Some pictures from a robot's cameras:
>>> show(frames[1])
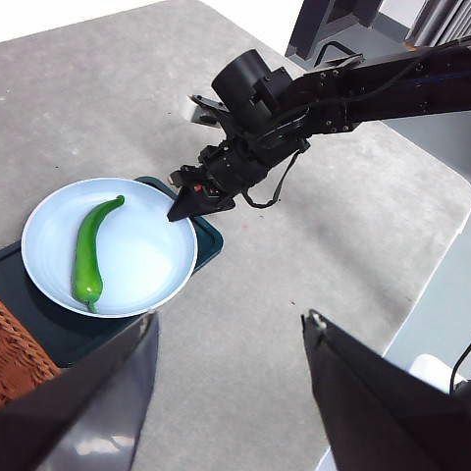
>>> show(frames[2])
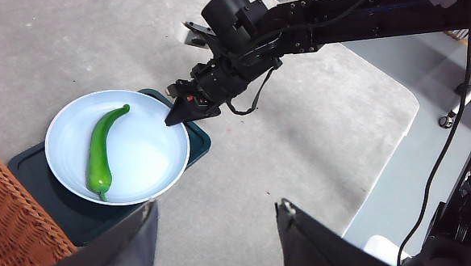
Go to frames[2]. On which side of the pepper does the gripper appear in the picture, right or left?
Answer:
right
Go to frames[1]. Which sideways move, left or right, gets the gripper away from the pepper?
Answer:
right
